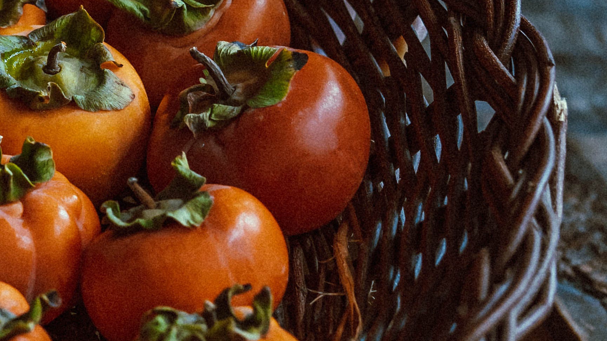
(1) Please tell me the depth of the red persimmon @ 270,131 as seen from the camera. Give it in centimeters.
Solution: 85.4 centimeters
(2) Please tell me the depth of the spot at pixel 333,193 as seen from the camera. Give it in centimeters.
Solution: 86.8 centimeters
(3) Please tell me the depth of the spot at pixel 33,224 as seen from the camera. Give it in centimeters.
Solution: 83.3 centimeters
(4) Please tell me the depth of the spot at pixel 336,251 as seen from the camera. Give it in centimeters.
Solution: 87.9 centimeters
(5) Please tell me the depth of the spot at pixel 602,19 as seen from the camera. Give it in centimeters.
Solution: 111.7 centimeters
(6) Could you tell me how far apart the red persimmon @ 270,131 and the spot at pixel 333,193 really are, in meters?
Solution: 0.033 meters
